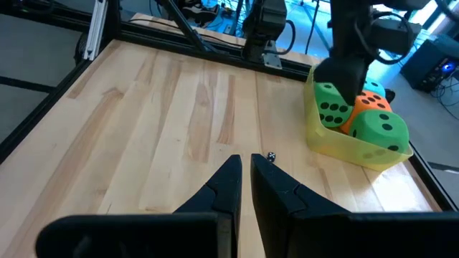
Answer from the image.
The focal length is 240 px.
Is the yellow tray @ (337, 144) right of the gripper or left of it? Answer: right
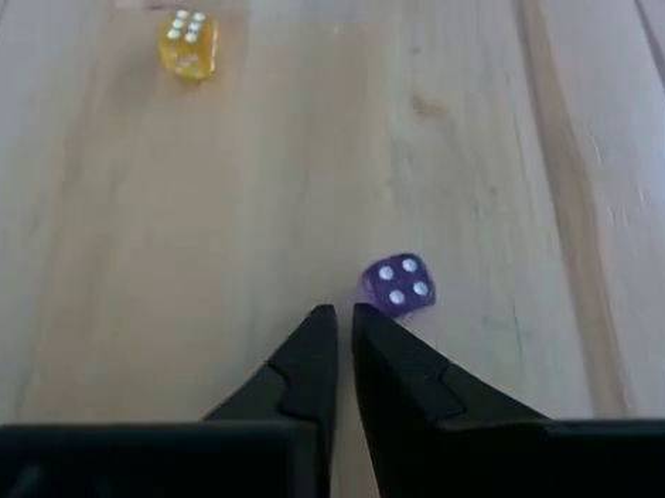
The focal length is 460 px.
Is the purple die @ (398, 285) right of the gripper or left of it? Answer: right
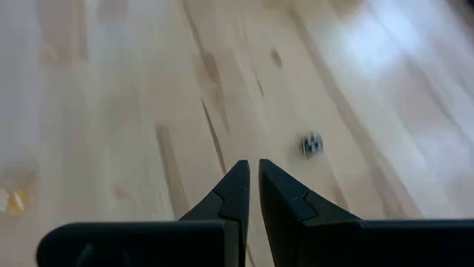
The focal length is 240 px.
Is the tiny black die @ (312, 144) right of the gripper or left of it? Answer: right
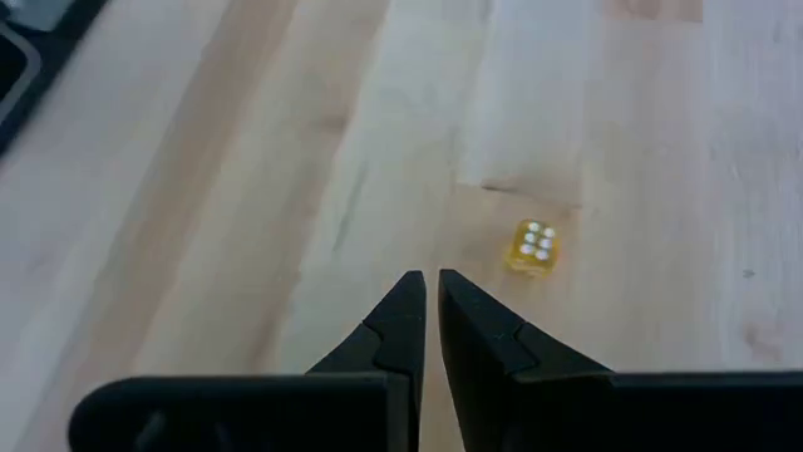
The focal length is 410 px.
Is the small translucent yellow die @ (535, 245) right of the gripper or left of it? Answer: right
